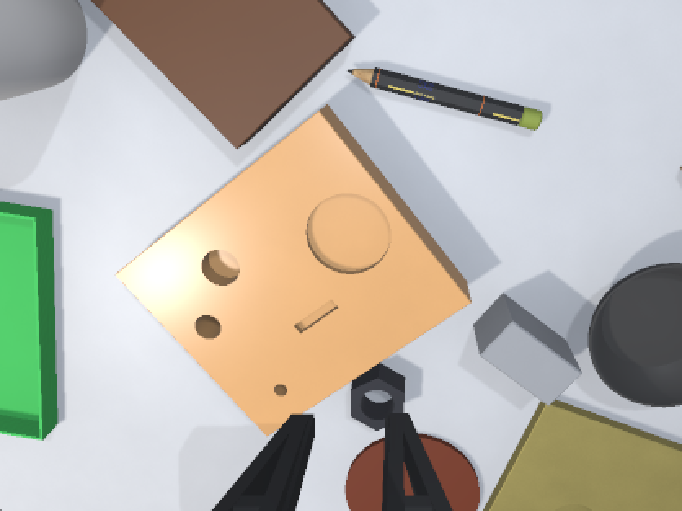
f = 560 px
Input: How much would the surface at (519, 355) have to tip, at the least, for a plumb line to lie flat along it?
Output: 90 degrees
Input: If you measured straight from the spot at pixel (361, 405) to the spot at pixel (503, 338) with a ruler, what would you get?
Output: 10.2 cm
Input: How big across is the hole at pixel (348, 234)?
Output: 4.5 cm
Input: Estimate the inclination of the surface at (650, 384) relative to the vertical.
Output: 35 degrees
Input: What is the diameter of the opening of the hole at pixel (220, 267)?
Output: 2.1 cm
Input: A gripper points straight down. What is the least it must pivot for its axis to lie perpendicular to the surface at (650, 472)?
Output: 0 degrees
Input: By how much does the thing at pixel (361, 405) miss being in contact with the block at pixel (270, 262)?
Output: 1.0 cm
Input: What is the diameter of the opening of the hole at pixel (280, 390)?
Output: 0.8 cm
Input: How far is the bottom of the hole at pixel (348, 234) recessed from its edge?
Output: 0.4 cm
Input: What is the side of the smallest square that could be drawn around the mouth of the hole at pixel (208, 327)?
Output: 1.5 cm
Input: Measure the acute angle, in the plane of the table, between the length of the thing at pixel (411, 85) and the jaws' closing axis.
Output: 16 degrees
